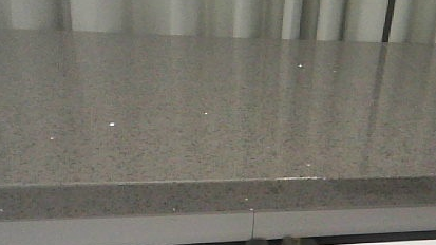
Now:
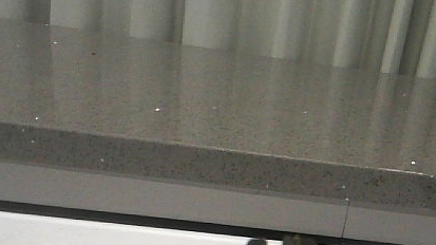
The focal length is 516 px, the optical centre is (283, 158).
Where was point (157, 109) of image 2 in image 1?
[52, 138]
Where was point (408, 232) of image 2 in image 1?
[310, 227]
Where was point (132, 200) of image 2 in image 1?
[40, 240]
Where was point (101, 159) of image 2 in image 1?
[1, 209]
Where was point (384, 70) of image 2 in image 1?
[285, 35]
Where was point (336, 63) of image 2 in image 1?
[236, 34]
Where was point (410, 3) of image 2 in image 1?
out of view
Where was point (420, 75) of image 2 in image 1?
[320, 37]
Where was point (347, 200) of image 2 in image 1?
[252, 209]
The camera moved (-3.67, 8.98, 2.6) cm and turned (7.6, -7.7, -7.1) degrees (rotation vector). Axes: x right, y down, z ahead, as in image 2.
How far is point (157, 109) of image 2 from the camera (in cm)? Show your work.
Match in image 1: (52, 138)
Lens distortion: small
With the camera's turn undone = (52, 138) rotated by (-7.6, 7.7, 7.1) degrees = (131, 183)
Parallax in y = 183 - 109 = 74 px
Pixels from centre = 183 - 158 = 25 px
Depth = (focal length * move down - pixels from centre * move ahead) / parallax = (516 * 8.98 - 25 * 2.6) / 74 = (4633.68 - 65) / 74 = 4568.68 / 74 = 61.7 cm
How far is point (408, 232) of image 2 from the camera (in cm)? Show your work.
Match in image 1: (310, 227)
Lens distortion: small
With the camera's turn undone = (310, 227) rotated by (-7.6, 7.7, 7.1) degrees = (369, 307)
Parallax in y = 307 - 232 = 75 px
Pixels from centre = 307 - 158 = 149 px
Depth = (focal length * move down - pixels from centre * move ahead) / parallax = (516 * 8.98 - 149 * 2.6) / 75 = (4633.68 - 387.4) / 75 = 4246.28 / 75 = 56.6 cm
